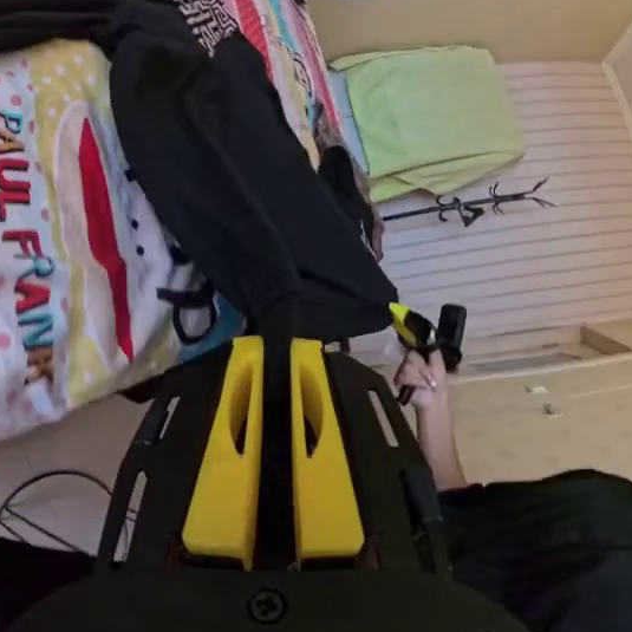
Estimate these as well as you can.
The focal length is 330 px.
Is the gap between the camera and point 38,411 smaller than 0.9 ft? yes
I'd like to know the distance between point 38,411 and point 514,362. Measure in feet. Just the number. 9.0
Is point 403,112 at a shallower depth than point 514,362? yes
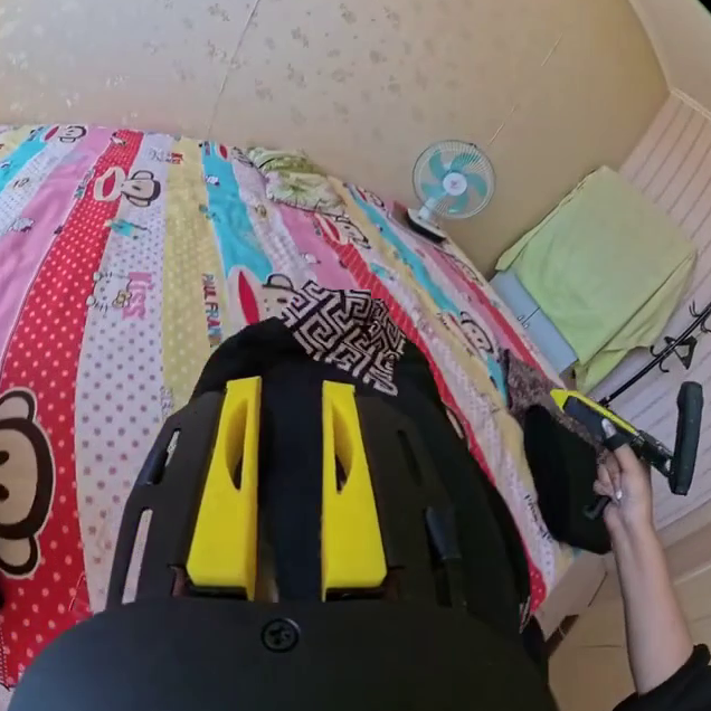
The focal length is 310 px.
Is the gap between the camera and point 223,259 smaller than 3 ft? yes
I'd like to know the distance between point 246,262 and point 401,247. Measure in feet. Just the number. 2.2
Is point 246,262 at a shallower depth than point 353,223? yes
